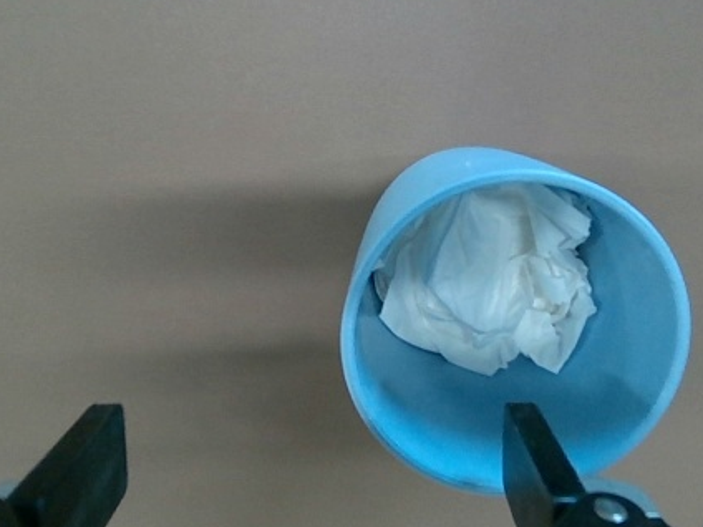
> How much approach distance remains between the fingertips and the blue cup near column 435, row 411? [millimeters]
about 14 millimeters
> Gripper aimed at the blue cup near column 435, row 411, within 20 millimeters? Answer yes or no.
no
